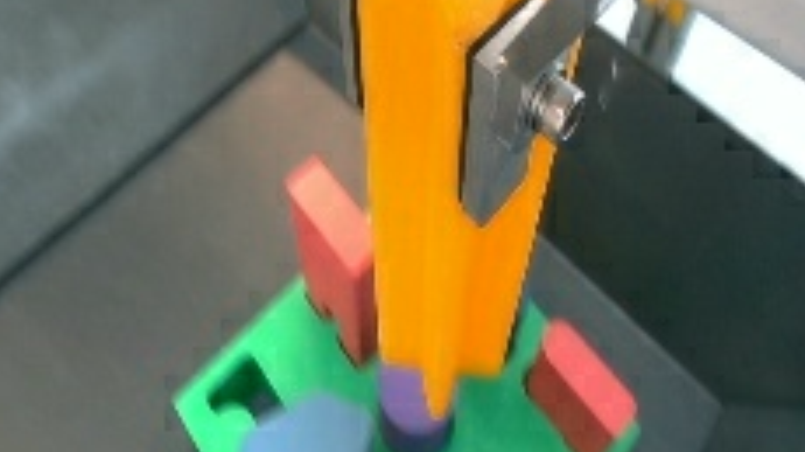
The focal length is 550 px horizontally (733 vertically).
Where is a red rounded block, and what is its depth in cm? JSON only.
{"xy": [579, 394], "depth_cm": 33.1}
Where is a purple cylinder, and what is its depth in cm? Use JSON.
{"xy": [407, 429], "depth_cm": 32.0}
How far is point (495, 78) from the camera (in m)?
0.110
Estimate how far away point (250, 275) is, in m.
0.474
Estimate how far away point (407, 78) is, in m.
0.138
